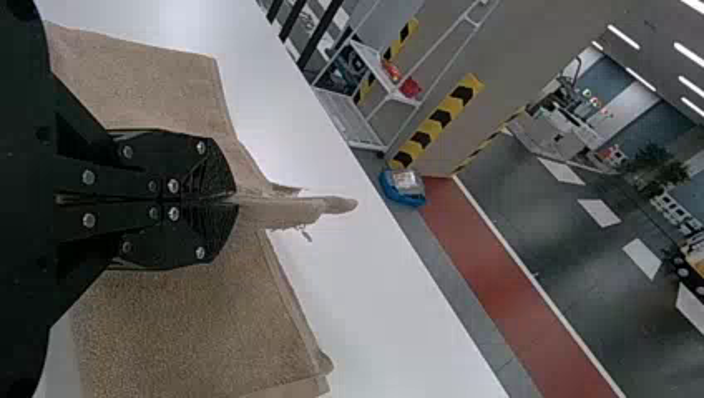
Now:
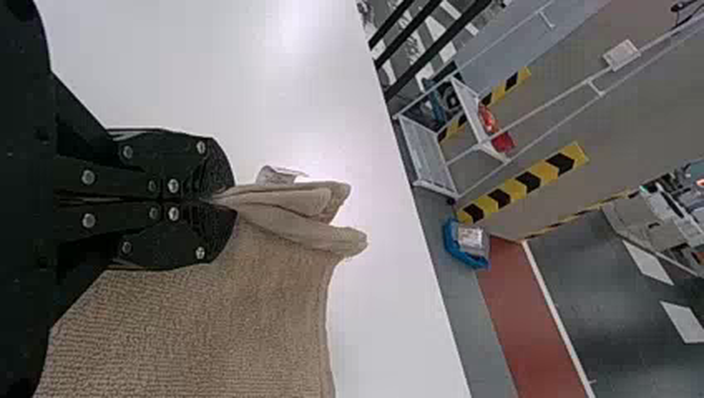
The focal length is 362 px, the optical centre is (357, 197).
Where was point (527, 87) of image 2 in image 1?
[417, 34]
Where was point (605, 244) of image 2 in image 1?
[522, 163]
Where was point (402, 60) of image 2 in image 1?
[301, 36]
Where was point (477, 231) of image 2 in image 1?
[409, 173]
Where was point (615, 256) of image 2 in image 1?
[532, 171]
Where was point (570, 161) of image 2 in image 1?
[469, 90]
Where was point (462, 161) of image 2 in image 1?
[379, 114]
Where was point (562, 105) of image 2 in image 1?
[450, 43]
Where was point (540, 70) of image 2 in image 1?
[425, 16]
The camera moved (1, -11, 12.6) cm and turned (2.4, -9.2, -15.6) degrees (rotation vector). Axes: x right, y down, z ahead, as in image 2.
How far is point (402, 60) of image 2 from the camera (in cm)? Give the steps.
In image 1: (301, 36)
Lens distortion: small
Without the rotation = (301, 36) rotated by (-2.4, 9.2, 15.6) degrees = (402, 53)
Shift in y = 53 - 60 = -7 px, too small to triangulate
Depth by eye ≈ 293.4 cm
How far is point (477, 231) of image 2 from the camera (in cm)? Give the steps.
In image 1: (409, 173)
Lens distortion: small
Without the rotation = (409, 173) rotated by (-2.4, 9.2, 15.6) degrees = (472, 211)
Shift in y = 211 - 231 = -20 px
Pixels from centre = 211 - 197 = 14 px
Depth = (focal length × move down - pixels from centre × move ahead) / shift = (362 × (-11) - 14 × 12.6) / (-20) = (-3982 - 176.4) / (-20) = -4158.4 / (-20) = 207.9 cm
